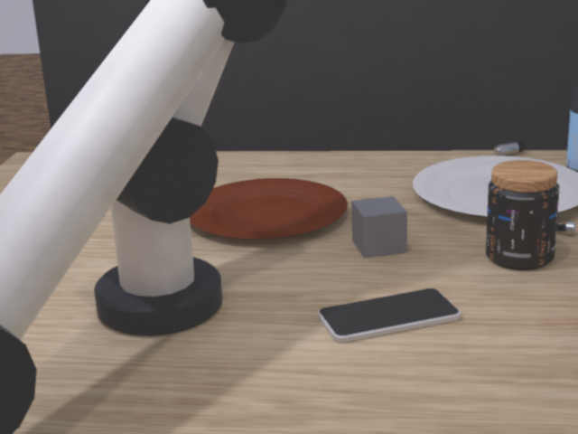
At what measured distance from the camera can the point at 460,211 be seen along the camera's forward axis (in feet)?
4.146

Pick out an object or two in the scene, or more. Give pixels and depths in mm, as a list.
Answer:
- plug (508, 148): 1506 mm
- phone (387, 315): 1023 mm

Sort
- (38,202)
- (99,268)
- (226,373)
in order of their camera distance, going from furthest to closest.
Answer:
(99,268), (226,373), (38,202)

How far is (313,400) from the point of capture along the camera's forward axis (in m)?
0.891

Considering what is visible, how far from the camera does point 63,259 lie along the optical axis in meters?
0.790

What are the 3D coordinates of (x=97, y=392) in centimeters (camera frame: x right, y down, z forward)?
(-18.8, 17.2, 91.9)

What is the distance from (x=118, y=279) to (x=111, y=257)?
150 millimetres

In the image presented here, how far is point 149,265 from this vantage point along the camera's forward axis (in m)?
1.015

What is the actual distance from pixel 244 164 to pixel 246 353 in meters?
0.606

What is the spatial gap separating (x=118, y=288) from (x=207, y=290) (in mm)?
101

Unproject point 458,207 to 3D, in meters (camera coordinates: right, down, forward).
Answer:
(0.233, -0.013, 1.289)

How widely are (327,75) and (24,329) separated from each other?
107.0 cm

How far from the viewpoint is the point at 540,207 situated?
3.585ft

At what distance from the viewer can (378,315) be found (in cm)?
102.4

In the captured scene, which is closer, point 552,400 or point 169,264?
point 552,400

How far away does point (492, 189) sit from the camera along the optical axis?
3.661 feet

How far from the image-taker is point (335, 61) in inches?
67.79

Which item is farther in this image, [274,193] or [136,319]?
[274,193]
